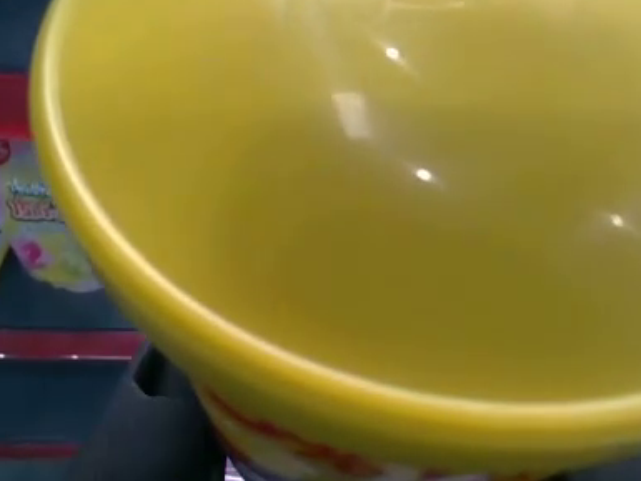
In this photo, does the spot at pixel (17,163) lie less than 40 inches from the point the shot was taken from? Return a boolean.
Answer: true
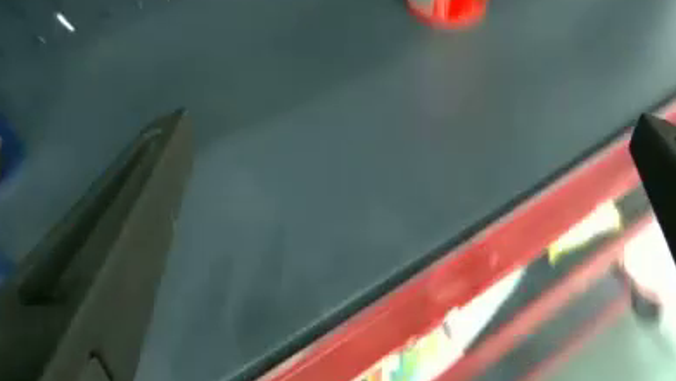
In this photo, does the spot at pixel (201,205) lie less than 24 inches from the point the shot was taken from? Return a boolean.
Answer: true
